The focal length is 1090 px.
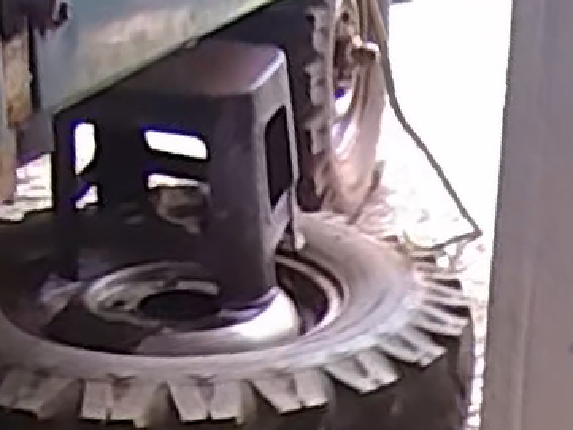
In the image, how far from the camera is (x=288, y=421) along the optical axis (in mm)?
1158

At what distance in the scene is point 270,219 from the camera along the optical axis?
1.469m

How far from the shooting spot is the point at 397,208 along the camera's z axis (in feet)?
8.450

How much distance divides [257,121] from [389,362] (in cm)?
33.5

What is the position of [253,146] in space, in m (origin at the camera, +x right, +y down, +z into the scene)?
(-0.041, -0.085, 1.360)

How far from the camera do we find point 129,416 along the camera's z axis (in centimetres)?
112.6

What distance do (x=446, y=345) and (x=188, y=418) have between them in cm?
36.8

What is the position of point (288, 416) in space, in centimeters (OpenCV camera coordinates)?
(0.3, 20.9, 116.1)

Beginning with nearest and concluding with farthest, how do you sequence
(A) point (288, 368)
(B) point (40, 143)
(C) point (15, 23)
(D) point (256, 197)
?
(C) point (15, 23)
(B) point (40, 143)
(A) point (288, 368)
(D) point (256, 197)

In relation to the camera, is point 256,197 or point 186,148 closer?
point 256,197

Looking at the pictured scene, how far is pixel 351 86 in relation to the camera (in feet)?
7.350

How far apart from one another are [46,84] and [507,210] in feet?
1.340

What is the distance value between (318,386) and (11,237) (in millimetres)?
573

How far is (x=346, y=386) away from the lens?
1.220 metres

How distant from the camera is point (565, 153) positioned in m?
0.453

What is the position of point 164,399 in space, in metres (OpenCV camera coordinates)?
(-0.122, 0.186, 1.143)

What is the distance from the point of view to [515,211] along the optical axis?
0.478m

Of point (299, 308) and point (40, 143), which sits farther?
point (299, 308)

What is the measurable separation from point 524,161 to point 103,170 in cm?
126.7

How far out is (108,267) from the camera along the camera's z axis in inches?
61.38

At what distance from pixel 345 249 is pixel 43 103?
0.904 m

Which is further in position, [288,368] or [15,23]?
[288,368]

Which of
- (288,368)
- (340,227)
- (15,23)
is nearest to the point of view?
(15,23)
